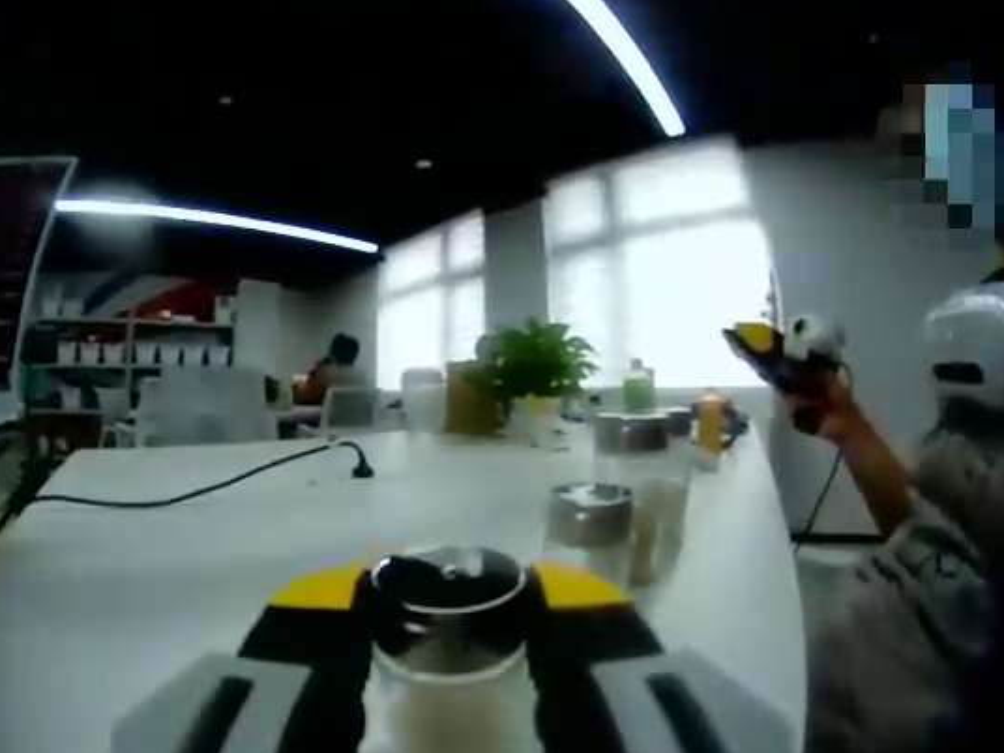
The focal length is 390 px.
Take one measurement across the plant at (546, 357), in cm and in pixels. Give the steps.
True size ≈ 32.9 cm
Edge pixels: (486, 365), (592, 352)
Size in the image = √((592 - 486)² + (365 - 352)²) = 107 px
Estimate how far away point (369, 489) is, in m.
0.54
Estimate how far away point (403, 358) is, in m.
4.35
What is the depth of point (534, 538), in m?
0.35
